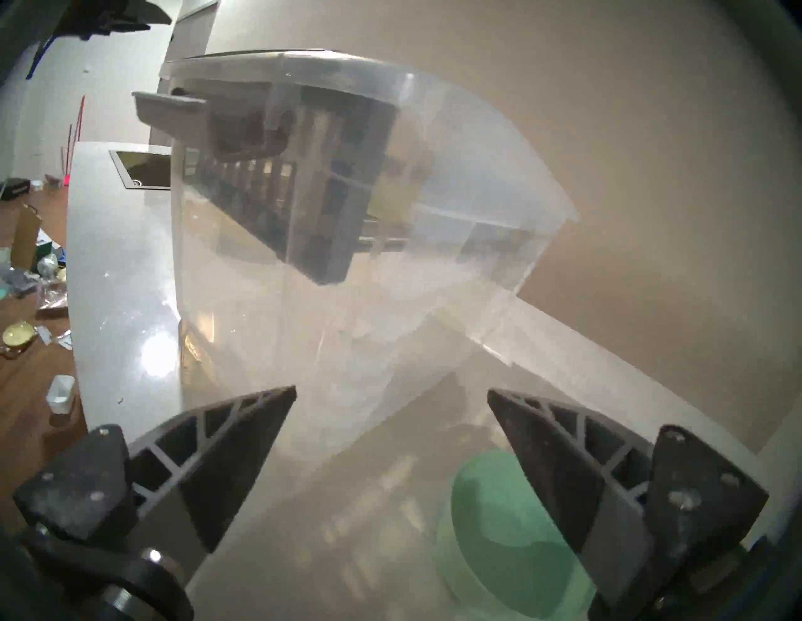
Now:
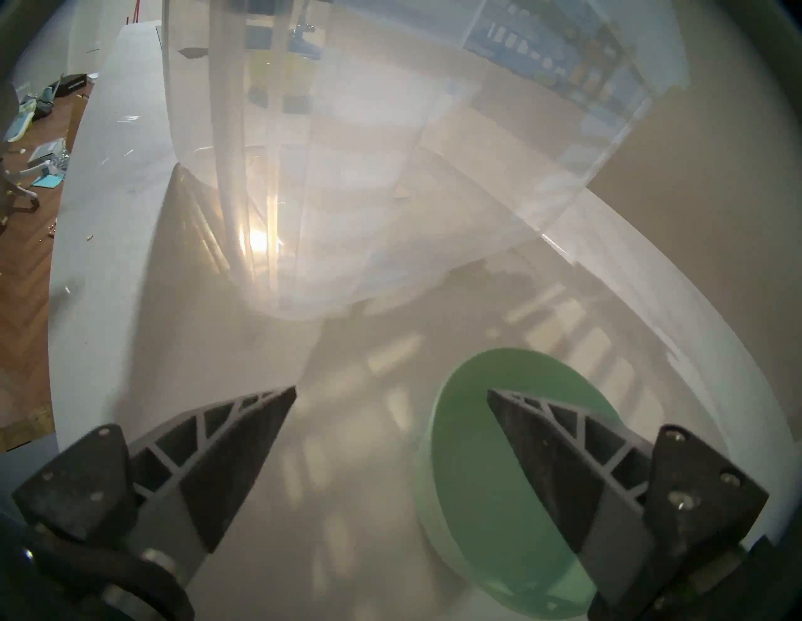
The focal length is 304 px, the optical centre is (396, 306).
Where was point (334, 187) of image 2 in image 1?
[367, 371]
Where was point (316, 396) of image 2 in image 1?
[351, 516]
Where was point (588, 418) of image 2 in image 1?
on the gripper
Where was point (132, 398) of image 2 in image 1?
hidden
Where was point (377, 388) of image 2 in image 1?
[394, 502]
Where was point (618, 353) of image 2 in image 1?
hidden
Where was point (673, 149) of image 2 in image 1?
[574, 243]
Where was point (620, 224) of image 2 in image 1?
[540, 318]
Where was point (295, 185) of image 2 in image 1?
[347, 376]
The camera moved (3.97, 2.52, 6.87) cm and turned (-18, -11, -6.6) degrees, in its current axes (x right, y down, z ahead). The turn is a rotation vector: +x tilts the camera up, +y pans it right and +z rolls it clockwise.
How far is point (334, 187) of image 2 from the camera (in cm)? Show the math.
Same point in image 1: (367, 371)
Lens distortion: small
Without the rotation = (367, 371) rotated by (18, 11, 6.6) degrees = (424, 274)
Disparity in x = 424 - 334 = 90 px
Pixels from centre = 424 - 396 = 28 px
Depth = (focal length · move right - pixels from centre · move ahead) / disparity = (304 · 3.97 - 28 · 6.87) / 90 = (1206.88 - 192.36) / 90 = 1014.52 / 90 = 11.3 cm
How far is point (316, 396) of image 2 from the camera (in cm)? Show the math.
Same point in image 1: (351, 516)
Lens distortion: too large to triangulate
Depth ≈ 15.5 cm
